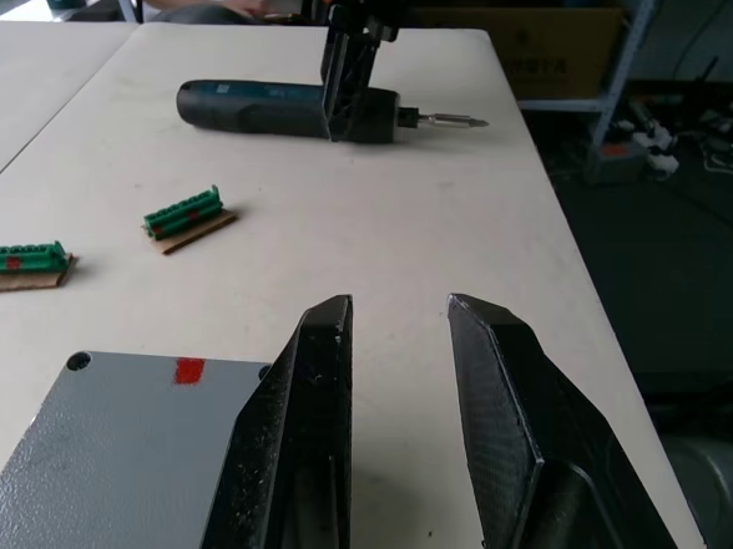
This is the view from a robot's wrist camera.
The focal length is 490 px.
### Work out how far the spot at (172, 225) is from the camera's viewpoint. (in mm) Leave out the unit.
285

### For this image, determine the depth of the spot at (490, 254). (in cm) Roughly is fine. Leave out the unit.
29

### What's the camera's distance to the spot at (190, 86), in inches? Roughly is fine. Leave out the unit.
14

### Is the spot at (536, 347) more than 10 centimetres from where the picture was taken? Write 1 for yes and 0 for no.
0

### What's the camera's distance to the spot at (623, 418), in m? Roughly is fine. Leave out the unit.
0.22

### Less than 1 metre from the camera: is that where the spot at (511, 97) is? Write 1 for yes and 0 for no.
1

